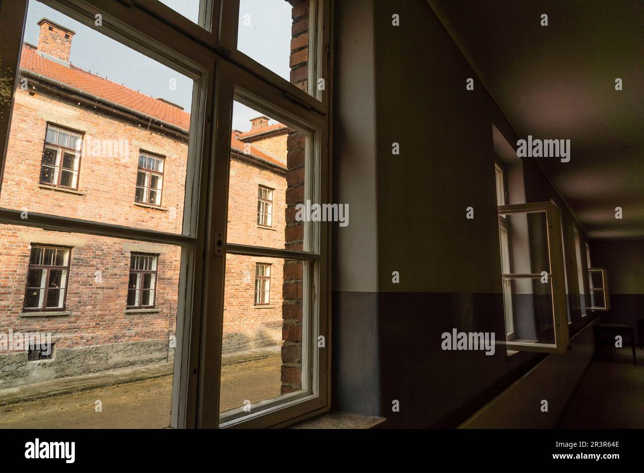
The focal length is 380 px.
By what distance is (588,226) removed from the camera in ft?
35.2

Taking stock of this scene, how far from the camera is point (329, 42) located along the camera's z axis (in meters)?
1.85

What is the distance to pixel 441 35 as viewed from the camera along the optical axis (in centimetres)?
261

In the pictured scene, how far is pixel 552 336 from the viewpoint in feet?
15.4

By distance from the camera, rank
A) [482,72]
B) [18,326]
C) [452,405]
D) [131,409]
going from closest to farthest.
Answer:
1. [18,326]
2. [131,409]
3. [452,405]
4. [482,72]

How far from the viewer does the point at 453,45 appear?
9.30ft

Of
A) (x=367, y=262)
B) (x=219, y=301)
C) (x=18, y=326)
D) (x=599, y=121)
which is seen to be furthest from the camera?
(x=599, y=121)

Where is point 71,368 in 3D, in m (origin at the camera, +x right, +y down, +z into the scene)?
(-0.57, 0.30, 0.87)

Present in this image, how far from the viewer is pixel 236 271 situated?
1.29m

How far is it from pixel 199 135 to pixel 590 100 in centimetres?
424

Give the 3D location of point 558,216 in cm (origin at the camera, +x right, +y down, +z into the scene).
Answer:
(210, -17, 340)

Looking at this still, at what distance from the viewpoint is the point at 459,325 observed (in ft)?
7.89

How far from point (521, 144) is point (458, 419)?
151 inches

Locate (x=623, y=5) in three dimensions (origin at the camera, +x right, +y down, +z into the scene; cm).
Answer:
(203, -156, 257)

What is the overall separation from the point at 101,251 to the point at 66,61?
0.47 meters

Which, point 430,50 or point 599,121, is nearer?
point 430,50

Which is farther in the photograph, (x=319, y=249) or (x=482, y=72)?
(x=482, y=72)

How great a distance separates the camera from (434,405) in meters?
1.96

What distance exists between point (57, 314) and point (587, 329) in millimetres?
9582

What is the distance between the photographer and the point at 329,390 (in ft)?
5.28

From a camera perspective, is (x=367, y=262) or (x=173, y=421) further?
(x=367, y=262)

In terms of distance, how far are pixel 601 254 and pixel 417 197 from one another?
46.8 ft
